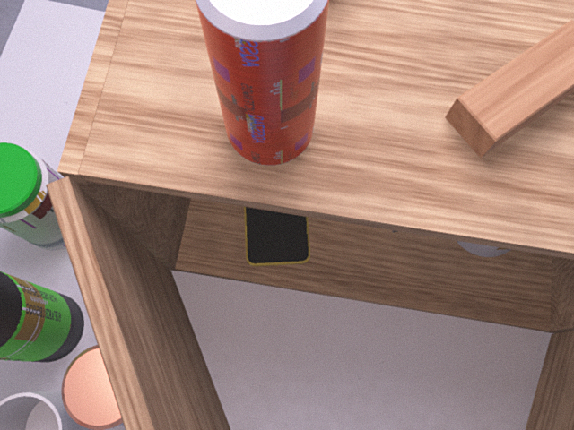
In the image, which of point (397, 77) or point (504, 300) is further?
point (504, 300)

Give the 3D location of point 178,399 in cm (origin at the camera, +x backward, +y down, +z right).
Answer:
(-37.4, 12.7, -7.5)

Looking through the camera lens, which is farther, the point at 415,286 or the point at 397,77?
the point at 415,286

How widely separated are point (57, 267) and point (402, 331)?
398mm

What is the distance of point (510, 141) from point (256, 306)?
36.3cm

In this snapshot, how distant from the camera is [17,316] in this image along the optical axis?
0.457 meters

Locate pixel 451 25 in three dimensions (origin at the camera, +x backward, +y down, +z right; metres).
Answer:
(-0.355, -0.123, 0.107)

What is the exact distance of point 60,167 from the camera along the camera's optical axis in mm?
326

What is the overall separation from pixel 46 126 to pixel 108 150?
40.2 cm

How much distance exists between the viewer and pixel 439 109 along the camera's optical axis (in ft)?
1.109

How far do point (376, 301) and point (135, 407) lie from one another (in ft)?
1.194

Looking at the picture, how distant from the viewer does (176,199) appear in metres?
0.569

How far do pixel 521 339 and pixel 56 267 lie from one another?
20.89 inches

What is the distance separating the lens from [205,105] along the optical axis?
1.109 ft

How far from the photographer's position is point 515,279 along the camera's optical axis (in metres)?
0.613

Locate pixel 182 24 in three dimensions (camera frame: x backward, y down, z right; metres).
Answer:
(-0.354, -0.124, -0.068)

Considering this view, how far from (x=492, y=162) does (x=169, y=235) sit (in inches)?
13.53

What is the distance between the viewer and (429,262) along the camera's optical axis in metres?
0.618

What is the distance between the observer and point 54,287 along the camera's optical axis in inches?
24.43

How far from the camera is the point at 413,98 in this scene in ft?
1.116
